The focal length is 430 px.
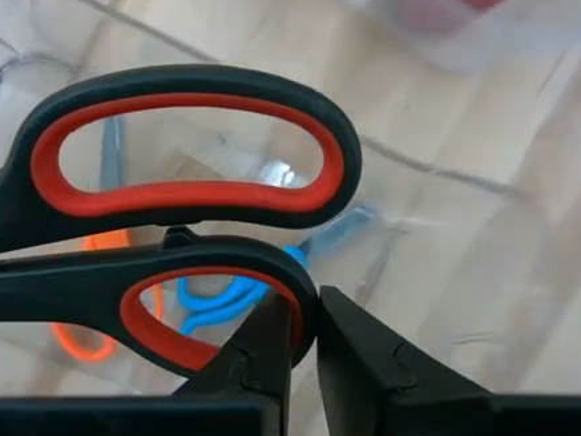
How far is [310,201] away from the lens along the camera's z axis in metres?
0.101

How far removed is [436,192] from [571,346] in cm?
14.2

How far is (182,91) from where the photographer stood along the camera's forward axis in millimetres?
86

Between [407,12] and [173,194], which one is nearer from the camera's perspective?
[173,194]

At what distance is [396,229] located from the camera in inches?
10.35

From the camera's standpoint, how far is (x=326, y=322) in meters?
0.088

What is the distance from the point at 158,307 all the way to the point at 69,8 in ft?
0.540

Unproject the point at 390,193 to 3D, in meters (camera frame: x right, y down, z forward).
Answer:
(0.059, -0.014, 0.261)

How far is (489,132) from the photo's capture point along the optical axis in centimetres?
27.1

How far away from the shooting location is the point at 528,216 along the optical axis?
0.919 feet

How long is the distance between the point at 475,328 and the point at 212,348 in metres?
0.221

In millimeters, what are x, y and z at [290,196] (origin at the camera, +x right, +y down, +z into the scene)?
(0, -5, 101)

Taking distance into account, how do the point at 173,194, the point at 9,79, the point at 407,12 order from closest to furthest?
1. the point at 173,194
2. the point at 9,79
3. the point at 407,12

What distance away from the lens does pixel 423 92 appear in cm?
26.1

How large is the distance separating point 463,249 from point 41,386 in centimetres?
25.9

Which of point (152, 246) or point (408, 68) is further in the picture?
point (408, 68)

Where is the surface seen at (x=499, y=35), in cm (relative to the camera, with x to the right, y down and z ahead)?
(12.5, -11.0, 26.8)

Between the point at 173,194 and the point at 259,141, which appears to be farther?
the point at 259,141

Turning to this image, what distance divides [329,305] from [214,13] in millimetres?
198

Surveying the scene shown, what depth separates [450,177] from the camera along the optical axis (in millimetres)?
268

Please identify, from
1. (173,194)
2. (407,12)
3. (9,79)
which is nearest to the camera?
(173,194)

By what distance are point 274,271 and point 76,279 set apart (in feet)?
0.147

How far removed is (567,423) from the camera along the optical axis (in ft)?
0.119
